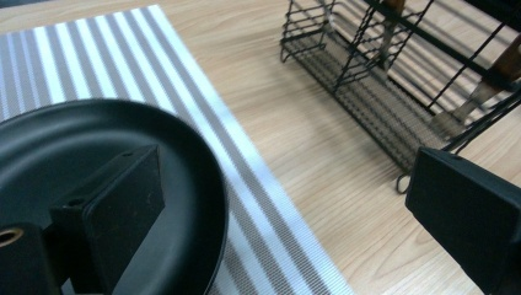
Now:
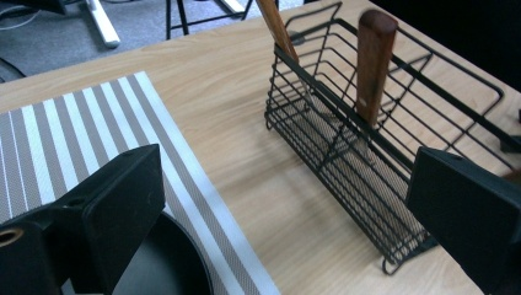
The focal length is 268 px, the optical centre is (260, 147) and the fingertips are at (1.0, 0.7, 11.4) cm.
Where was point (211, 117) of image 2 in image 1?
[225, 48]
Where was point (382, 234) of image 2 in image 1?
[401, 157]
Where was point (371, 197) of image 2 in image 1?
[393, 123]
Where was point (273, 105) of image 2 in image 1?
[290, 35]
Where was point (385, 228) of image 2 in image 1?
[405, 151]
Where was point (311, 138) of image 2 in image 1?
[328, 67]
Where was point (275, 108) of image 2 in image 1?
[292, 38]
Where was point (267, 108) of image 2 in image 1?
[283, 38]
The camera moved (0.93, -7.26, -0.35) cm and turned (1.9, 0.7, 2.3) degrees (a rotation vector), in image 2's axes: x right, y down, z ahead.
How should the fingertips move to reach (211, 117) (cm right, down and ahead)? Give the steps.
In image 1: (225, 48)
Lens distortion: small
With the camera's turn undone = (225, 48) rotated by (-1.9, -0.7, -2.3) degrees = (218, 59)
Parallax in y = 59 − 117 = -58 px
Pixels from centre = 59 − 147 = -88 px
Depth = (focal length × move down − pixels from centre × move ahead) / parallax = (268 × (-7.26) − (-88) × (-0.35)) / (-58) = (-1945.68 − 30.8) / (-58) = -1976.48 / (-58) = 34.1 cm
Right of the camera = (x − centre x) × depth / focal length = (211 − 260) × 34.1 / 268 = -6.2 cm
Down from the camera = (y − centre y) × depth / focal length = (117 − 147) × 34.1 / 268 = -3.8 cm
From the fingertips = (right, down, depth) − fingertips = (-6.2, -3.8, 34.1) − (1.0, 0.7, 11.4) = (-7.2, -4.5, 22.7) cm
Between the fingers? no
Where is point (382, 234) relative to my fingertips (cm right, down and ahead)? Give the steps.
In image 1: (401, 157)
Lens distortion: small
With the camera's turn undone = (401, 157) rotated by (-1.9, -0.7, -2.3) degrees = (398, 160)
Parallax in y = 160 − 234 = -74 px
Pixels from centre = 160 − 147 = 13 px
Depth = (focal length × move down − pixels from centre × move ahead) / parallax = (268 × (-7.26) − 13 × (-0.35)) / (-74) = (-1945.68 − (-4.55)) / (-74) = -1941.13 / (-74) = 26.2 cm
Right of the camera = (x − centre x) × depth / focal length = (382 − 260) × 26.2 / 268 = 11.9 cm
Down from the camera = (y − centre y) × depth / focal length = (234 − 147) × 26.2 / 268 = 8.5 cm
From the fingertips = (right, down, depth) − fingertips = (11.9, 8.5, 26.2) − (1.0, 0.7, 11.4) = (10.9, 7.8, 14.8) cm
Between the fingers? no
